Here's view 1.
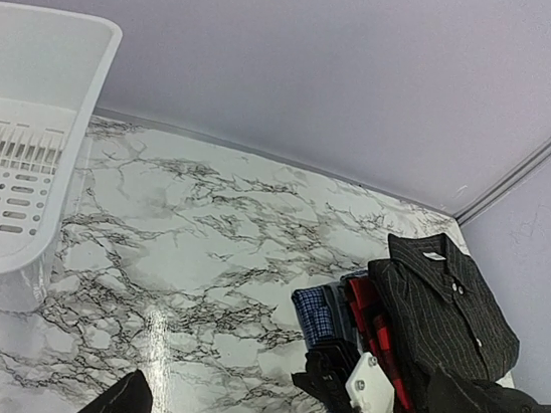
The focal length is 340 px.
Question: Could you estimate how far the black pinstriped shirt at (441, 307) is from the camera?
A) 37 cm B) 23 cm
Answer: A) 37 cm

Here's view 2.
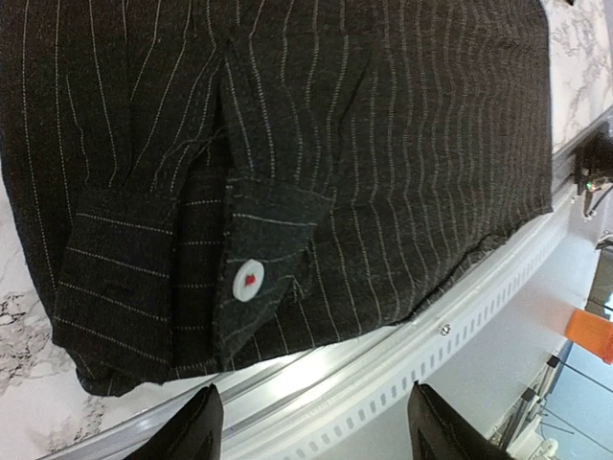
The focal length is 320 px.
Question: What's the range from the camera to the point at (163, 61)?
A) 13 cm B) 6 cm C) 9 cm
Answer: C) 9 cm

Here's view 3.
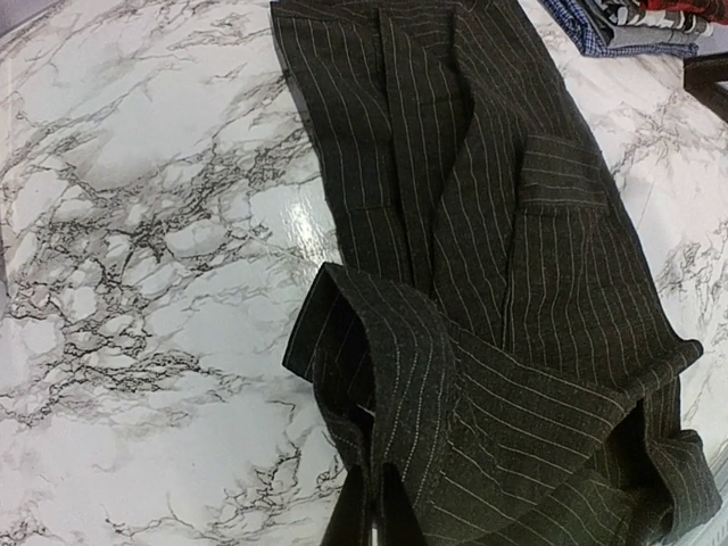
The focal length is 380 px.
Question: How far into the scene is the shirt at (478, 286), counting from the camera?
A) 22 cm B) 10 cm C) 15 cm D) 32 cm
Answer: A) 22 cm

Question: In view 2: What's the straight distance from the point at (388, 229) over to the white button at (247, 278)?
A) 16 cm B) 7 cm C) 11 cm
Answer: B) 7 cm

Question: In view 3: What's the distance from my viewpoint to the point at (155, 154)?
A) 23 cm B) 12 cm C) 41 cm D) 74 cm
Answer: A) 23 cm

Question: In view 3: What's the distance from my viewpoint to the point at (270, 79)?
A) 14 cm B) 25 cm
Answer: B) 25 cm

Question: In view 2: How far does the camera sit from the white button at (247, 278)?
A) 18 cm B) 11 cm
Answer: B) 11 cm

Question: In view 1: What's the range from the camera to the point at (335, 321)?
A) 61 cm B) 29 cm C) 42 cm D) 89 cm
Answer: C) 42 cm

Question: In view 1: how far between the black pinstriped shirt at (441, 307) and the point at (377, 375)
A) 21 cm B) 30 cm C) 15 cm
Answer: A) 21 cm

